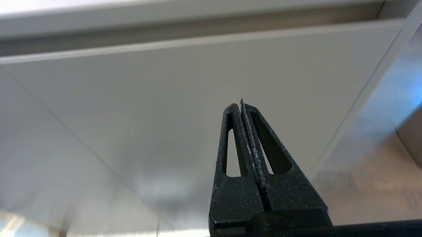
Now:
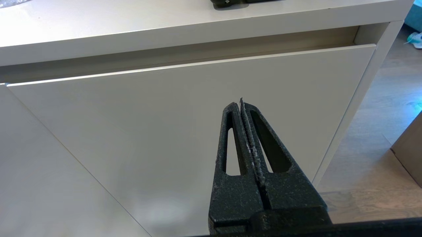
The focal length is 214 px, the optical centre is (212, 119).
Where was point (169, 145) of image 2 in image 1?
[171, 124]
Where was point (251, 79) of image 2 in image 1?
[259, 58]
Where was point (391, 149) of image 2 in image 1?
[396, 131]
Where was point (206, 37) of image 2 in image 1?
[212, 9]
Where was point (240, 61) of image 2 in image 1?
[248, 38]
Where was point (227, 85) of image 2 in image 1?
[233, 63]
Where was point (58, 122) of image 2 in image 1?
[55, 99]
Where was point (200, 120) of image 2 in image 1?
[203, 100]
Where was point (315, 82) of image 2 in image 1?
[328, 63]
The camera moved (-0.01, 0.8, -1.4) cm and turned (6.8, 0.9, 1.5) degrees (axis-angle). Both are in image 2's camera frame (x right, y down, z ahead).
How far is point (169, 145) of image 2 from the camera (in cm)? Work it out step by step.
In image 1: (171, 124)
Lens distortion: small
Without the rotation = (171, 124) rotated by (-6.8, -0.9, -1.5) degrees = (168, 151)
Shift in y = 151 - 145 = 6 px, too small to triangulate
Depth ≈ 36.1 cm
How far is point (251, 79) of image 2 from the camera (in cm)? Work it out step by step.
In image 1: (259, 58)
Lens distortion: small
Without the rotation = (259, 58) rotated by (-6.8, -0.9, -1.5) degrees = (253, 84)
Shift in y = 84 - 79 = 5 px, too small to triangulate
Depth ≈ 27.5 cm
